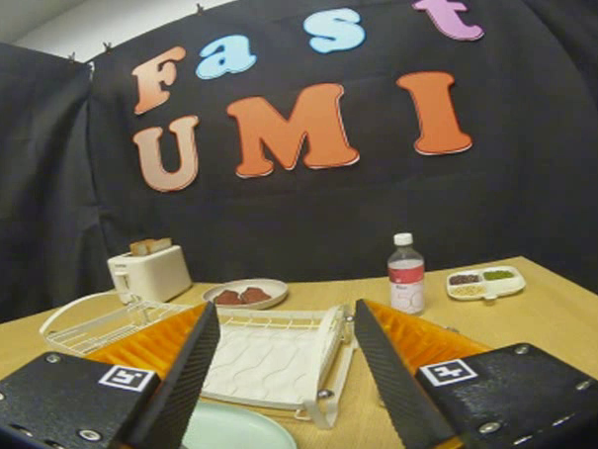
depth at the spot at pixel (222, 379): 39.8 centimetres
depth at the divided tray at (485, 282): 58.2 centimetres
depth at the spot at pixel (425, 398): 7.4 centimetres
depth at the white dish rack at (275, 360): 44.7 centimetres
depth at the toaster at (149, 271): 69.4 centimetres
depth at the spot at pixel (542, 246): 67.5 centimetres
